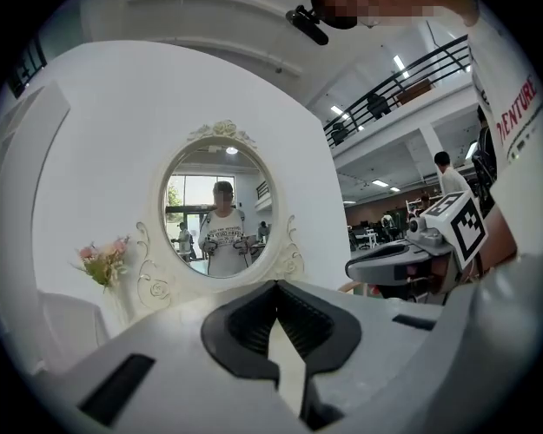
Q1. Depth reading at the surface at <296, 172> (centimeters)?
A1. approx. 69.2 centimeters

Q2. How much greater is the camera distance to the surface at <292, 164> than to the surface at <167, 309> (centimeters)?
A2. approx. 35.8 centimeters

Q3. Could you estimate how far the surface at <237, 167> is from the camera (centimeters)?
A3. approx. 57.1 centimeters

